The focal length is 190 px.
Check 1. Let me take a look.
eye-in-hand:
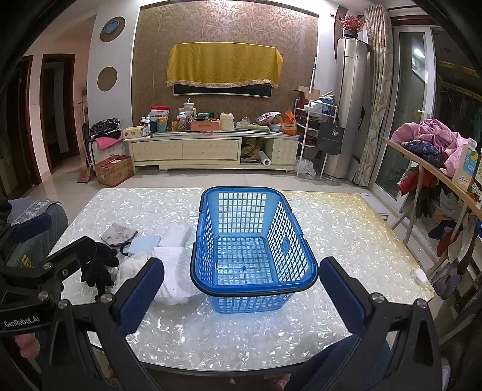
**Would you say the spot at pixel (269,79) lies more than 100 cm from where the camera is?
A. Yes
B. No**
A

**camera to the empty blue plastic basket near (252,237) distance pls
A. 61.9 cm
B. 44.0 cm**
B

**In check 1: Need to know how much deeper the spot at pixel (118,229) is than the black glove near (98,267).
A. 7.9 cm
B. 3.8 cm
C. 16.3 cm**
C

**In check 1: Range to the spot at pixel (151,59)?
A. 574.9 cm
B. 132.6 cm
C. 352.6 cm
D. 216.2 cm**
B

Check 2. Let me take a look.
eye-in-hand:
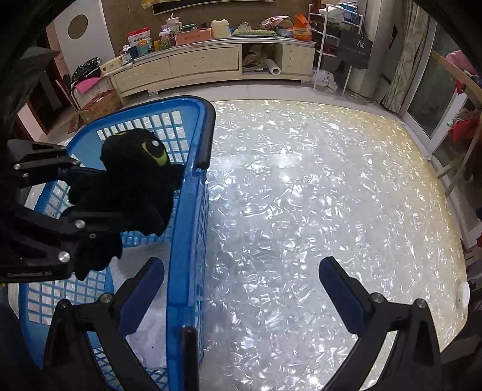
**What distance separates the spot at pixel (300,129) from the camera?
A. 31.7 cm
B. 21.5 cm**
A

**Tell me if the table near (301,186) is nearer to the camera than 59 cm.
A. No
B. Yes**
B

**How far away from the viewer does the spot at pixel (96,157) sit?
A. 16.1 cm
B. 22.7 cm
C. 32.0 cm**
A

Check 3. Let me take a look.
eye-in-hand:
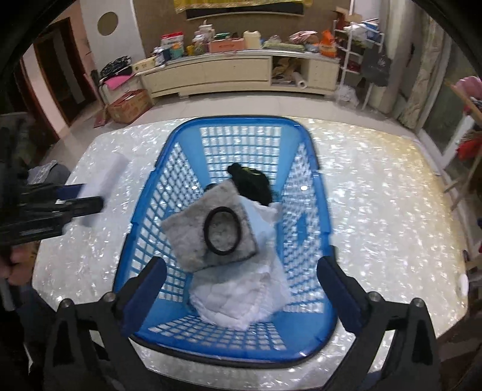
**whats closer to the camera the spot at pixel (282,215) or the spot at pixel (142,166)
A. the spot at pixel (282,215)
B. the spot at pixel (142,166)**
A

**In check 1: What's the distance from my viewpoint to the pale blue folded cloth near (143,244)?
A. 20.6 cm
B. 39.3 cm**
B

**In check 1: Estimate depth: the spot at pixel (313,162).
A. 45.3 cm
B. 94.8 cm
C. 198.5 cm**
C

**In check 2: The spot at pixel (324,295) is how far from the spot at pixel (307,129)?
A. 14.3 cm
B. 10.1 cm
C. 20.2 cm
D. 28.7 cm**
D

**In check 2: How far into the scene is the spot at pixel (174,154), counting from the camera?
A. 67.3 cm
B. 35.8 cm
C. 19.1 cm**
C

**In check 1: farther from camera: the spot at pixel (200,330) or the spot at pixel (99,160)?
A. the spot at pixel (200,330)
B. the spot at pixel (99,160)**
B

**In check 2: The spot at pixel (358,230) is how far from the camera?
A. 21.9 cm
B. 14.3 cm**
A

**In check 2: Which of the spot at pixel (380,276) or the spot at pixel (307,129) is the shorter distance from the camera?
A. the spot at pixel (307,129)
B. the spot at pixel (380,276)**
B

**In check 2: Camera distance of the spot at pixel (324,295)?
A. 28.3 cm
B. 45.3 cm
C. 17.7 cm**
C

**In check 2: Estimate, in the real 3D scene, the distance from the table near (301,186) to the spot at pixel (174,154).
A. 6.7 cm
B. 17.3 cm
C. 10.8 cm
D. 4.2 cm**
B

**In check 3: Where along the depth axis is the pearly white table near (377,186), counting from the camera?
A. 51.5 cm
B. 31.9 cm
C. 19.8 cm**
B

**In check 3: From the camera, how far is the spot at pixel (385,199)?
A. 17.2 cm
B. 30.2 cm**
B

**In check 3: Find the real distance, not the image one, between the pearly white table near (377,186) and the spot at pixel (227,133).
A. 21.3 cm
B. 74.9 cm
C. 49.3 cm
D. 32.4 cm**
D

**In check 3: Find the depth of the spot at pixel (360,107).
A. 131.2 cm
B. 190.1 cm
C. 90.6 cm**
A

